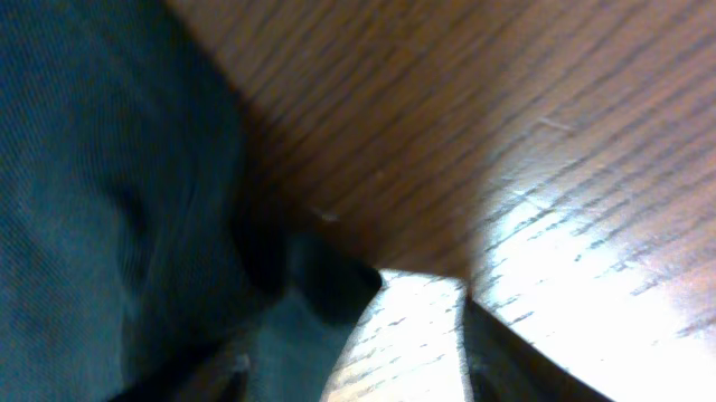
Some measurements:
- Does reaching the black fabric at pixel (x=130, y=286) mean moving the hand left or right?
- Left.
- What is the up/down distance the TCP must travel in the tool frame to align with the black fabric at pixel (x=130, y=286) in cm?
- 1.4 cm up.
